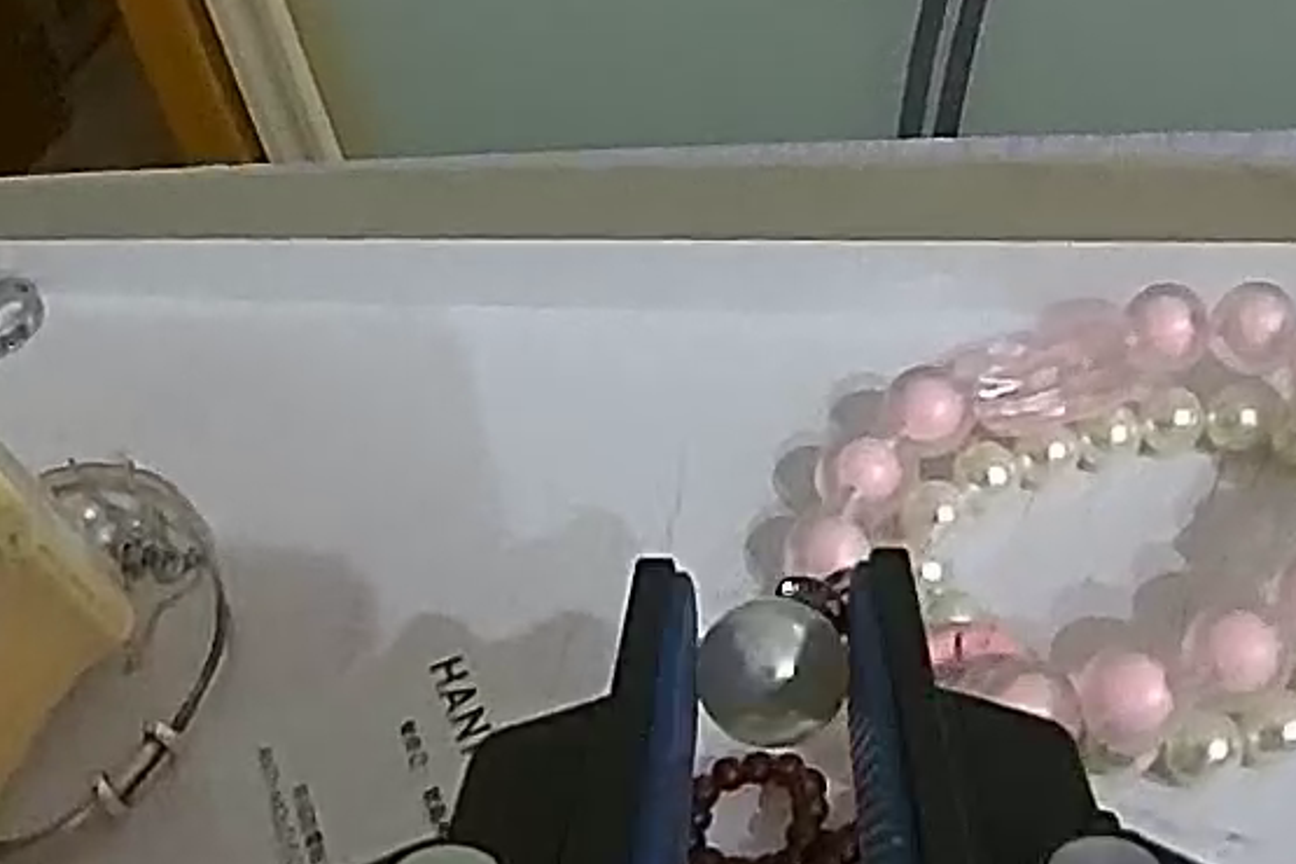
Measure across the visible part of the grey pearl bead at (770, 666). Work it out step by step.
True span ≈ 1.4 cm
Endpoints: (770, 596), (770, 748)
Span in pixels = 748 - 596 = 152 px
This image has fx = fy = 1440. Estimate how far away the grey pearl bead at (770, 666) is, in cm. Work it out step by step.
Depth = focal length * true span / span in pixels = 1440 * 1.4 / 152 = 13.3 cm
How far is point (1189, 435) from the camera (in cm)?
19.7
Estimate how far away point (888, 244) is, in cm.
23.0
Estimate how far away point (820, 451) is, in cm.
21.2
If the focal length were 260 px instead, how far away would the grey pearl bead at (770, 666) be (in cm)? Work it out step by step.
Depth = focal length * true span / span in pixels = 260 * 1.4 / 152 = 2.4 cm
